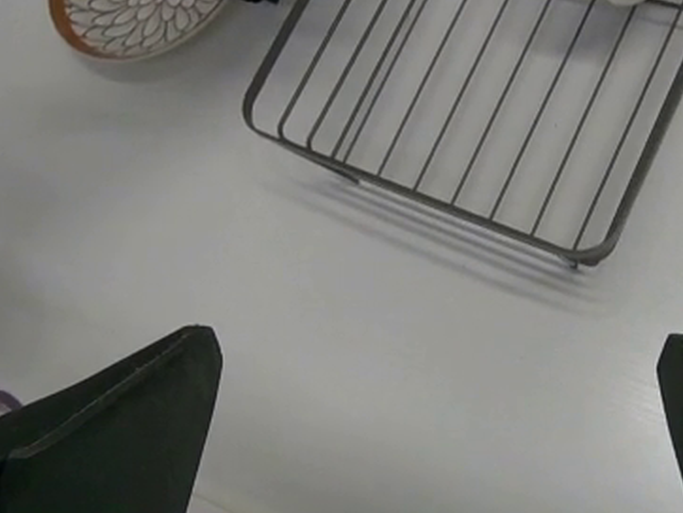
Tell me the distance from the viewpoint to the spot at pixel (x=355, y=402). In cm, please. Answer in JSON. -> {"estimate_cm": 50.4}
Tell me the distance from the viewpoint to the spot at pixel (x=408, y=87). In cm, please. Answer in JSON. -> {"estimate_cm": 55.5}
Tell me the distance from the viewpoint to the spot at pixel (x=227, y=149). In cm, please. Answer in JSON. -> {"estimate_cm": 60.5}
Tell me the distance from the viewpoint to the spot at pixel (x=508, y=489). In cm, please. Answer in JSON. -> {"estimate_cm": 44.9}
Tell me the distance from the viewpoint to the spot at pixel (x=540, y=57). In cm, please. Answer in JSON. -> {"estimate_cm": 52.0}
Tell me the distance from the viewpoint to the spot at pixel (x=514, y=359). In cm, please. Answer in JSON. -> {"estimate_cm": 47.0}
